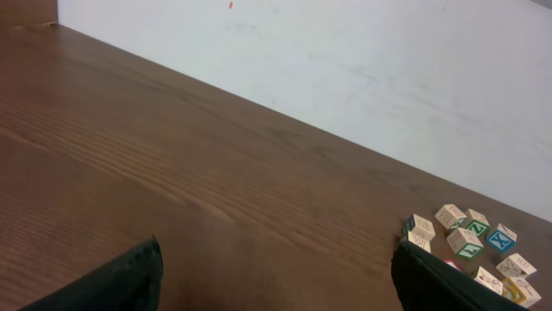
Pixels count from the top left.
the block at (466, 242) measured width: 0.039 m
